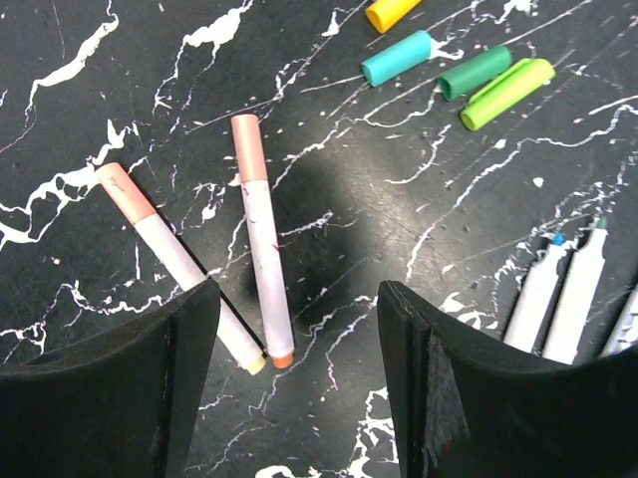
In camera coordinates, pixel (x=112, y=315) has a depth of 20.0 centimeters.
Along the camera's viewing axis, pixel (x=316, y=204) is 19.2 centimeters out.
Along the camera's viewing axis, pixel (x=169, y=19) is 17.9 centimeters out.
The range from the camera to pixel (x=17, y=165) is 18.8 centimeters.
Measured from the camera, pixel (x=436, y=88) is 18.4 centimeters away.
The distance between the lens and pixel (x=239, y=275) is 19.7 centimeters.
